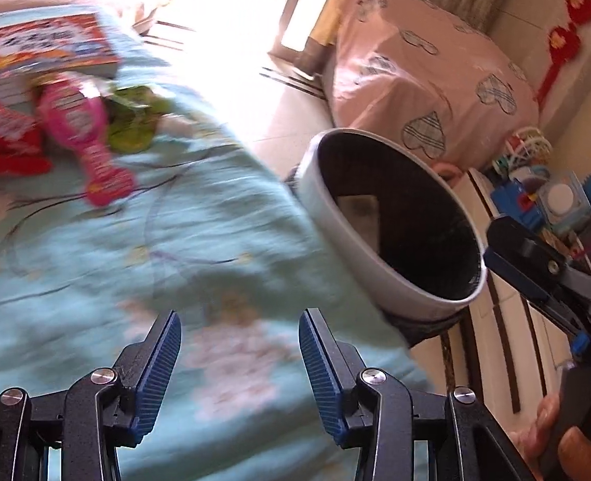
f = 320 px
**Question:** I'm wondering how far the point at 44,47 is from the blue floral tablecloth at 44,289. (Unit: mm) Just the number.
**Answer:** 270

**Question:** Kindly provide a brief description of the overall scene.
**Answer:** A black gripper is positioned above a surface covered with a light blue floral cloth, on which several colourful objects lie at the upper left. A round white bin with a dark interior stands beside it, and peach fabric with heart patterns appears in the background. Part of a hand is visible at the lower right.

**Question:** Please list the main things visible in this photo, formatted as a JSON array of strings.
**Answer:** ["light blue floral cloth", "pink plastic object", "red object", "yellow-green object", "orange rectangular object", "white bin with a dark interior", "peach fabric with heart patterns", "assorted colourful objects at the right", "black gripper", "part of a hand"]

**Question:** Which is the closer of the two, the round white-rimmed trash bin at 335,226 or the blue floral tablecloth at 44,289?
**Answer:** blue floral tablecloth

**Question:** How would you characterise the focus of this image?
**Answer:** The image is somewhat soft, with noticeable blurring over parts of the scene.

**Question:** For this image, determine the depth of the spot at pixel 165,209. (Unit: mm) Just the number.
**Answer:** 192

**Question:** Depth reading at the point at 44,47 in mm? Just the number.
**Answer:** 208

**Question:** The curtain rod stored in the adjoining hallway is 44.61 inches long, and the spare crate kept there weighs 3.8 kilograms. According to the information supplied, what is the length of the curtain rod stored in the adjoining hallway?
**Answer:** The curtain rod is stated to be 44.61 inches long.

